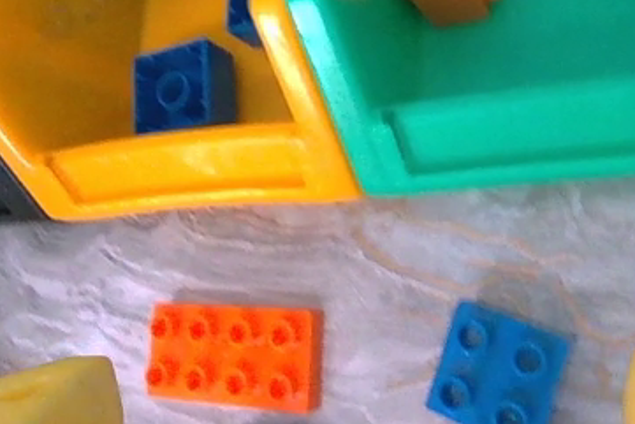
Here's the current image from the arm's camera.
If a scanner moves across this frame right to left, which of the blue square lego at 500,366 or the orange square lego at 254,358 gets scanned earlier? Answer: the blue square lego
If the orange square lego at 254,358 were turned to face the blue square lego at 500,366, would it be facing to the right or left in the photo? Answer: right
